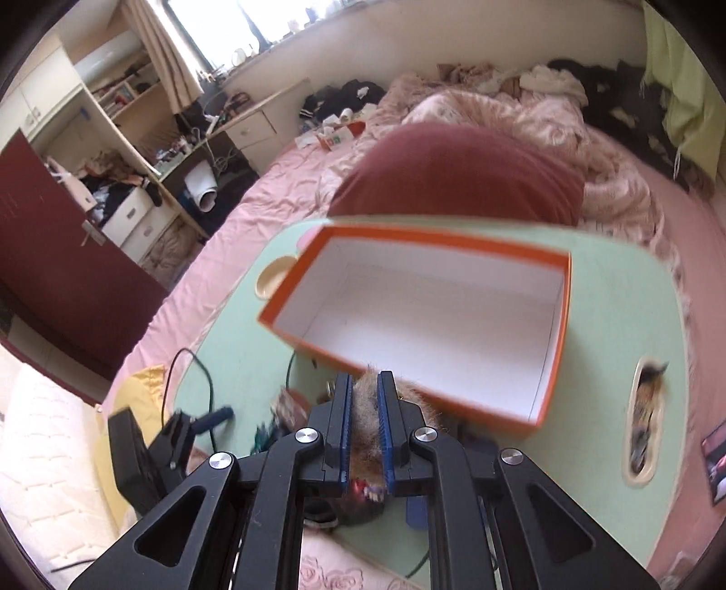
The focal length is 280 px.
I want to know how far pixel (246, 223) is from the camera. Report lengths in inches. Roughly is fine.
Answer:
The depth is 37 inches.
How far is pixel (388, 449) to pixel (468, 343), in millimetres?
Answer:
The distance is about 165 millimetres.
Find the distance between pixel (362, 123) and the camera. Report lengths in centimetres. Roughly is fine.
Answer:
About 95 centimetres.
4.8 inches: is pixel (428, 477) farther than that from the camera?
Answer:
no
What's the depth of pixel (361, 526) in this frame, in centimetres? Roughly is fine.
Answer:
Close to 17 centimetres.
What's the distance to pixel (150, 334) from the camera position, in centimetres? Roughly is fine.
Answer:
Looks like 82 centimetres.
